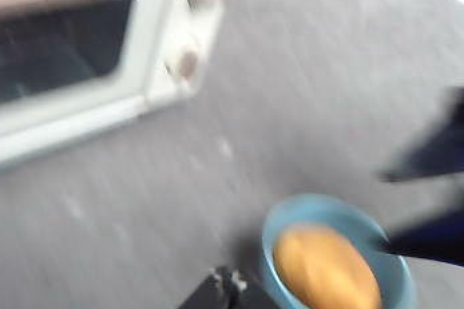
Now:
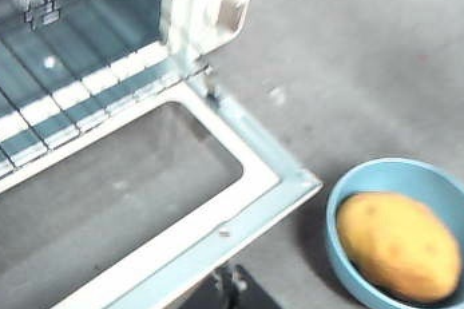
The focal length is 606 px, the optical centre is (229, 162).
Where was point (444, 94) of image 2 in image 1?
[369, 163]
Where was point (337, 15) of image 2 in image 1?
[280, 89]
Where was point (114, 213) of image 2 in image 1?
[61, 229]
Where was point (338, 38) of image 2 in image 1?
[280, 107]
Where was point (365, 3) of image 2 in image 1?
[304, 83]
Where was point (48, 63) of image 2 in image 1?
hidden
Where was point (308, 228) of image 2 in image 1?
[243, 261]
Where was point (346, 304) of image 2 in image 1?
out of view
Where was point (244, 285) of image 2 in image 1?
on the gripper
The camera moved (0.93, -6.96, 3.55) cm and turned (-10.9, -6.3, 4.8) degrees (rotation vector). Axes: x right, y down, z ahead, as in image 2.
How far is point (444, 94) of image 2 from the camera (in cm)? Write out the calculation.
Same point in image 1: (369, 163)
Lens distortion: small
With the camera's turn undone = (369, 163) rotated by (10.9, 6.3, -4.8) degrees = (440, 29)
Disparity in y = 29 − 94 = -65 px
Pixels from centre = 29 − 162 = -133 px
Depth = (focal length × move down − pixels from centre × move ahead) ÷ disparity = (606 × (-6.96) − (-133) × 3.55) ÷ (-65) = (-4217.76 − (-472.15)) ÷ (-65) = -3745.61 ÷ (-65) = 57.6 cm
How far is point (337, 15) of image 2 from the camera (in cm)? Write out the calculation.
Same point in image 1: (280, 89)
Lens distortion: small
With the camera's turn undone = (280, 89) rotated by (10.9, 6.3, -4.8) degrees = (340, -42)
Disparity in y = -42 − 15 = -57 px
Pixels from centre = -42 − 162 = -204 px
Depth = (focal length × move down − pixels from centre × move ahead) ÷ disparity = (606 × (-6.96) − (-204) × 3.55) ÷ (-57) = (-4217.76 − (-724.2)) ÷ (-57) = -3493.56 ÷ (-57) = 61.3 cm
